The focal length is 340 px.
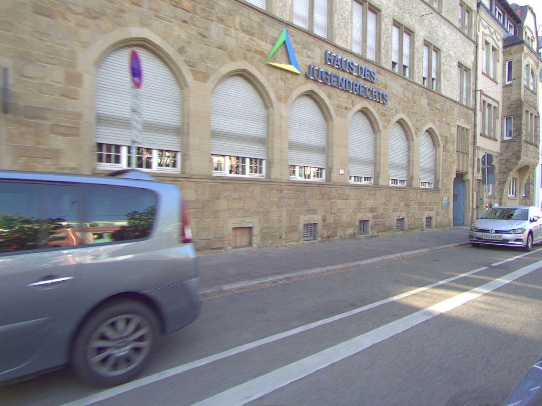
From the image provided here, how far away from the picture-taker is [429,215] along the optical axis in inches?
626

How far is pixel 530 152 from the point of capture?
72.5 ft

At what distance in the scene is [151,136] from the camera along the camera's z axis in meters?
7.77

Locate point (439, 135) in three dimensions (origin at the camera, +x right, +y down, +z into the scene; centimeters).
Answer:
(829, -321, 1644)

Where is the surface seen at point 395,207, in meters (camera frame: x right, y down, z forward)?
(5.18, 0.19, 13.95)

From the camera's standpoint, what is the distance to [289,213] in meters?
10.2

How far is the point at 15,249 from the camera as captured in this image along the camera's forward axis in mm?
2423

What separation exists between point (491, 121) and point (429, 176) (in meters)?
8.59

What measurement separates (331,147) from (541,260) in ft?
21.3

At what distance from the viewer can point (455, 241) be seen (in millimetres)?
12048

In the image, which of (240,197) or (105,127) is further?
(240,197)

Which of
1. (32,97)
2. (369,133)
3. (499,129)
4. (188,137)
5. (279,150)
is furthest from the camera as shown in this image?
(499,129)

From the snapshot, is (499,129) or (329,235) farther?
(499,129)

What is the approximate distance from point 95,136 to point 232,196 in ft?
11.2

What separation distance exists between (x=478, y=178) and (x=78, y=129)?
20405 millimetres

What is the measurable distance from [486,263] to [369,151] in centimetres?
613

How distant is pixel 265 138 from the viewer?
388 inches

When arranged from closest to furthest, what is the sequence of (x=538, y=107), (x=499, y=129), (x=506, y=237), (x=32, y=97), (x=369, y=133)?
(x=32, y=97) < (x=506, y=237) < (x=369, y=133) < (x=499, y=129) < (x=538, y=107)

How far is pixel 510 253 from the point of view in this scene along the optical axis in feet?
32.3

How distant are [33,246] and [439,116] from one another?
17.6 metres

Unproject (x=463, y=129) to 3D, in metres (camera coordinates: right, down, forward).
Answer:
(10.74, -3.96, 18.59)

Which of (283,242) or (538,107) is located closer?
(283,242)

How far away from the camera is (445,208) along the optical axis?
16977 mm
